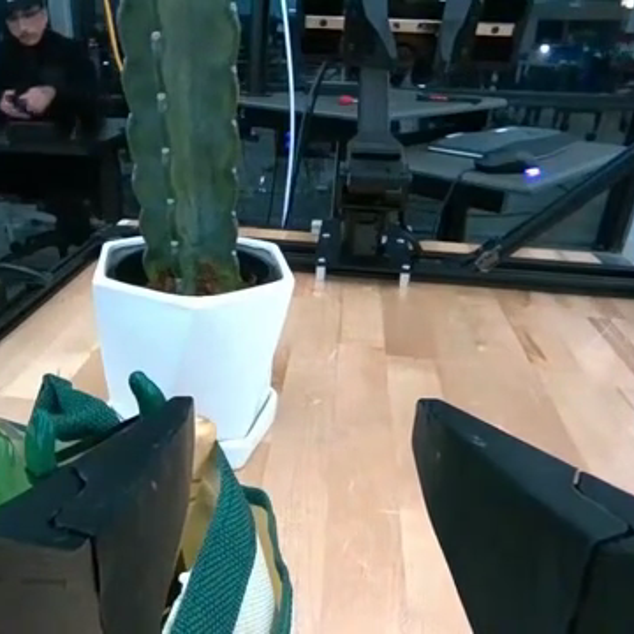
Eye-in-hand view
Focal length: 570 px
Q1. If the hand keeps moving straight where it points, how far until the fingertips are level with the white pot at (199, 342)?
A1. 21.8 cm ahead.

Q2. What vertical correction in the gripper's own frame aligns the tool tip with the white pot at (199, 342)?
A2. It's 7.2 cm down.

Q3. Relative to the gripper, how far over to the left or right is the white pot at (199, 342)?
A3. About 4.1 cm left, I think.

